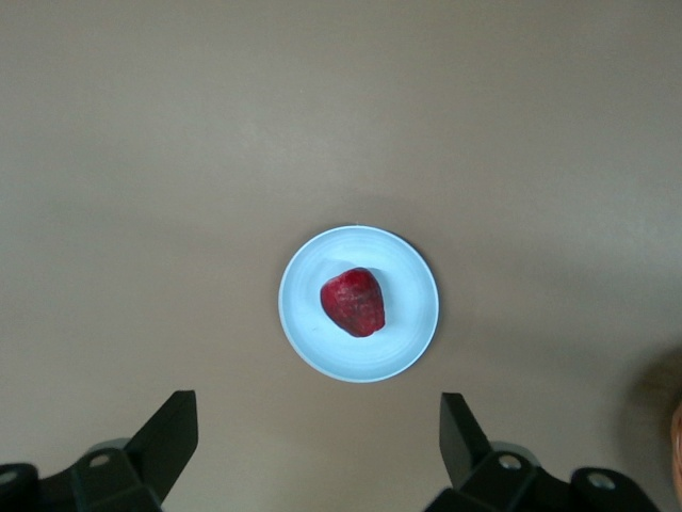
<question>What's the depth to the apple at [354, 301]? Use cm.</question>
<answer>About 46.5 cm.</answer>
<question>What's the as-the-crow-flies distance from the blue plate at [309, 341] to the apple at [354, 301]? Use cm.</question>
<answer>About 11.2 cm.</answer>
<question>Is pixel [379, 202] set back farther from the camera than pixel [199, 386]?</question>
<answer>No.</answer>
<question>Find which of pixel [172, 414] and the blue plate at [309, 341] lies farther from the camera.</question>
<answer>The blue plate at [309, 341].</answer>
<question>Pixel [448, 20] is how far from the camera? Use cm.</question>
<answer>About 47.2 cm.</answer>
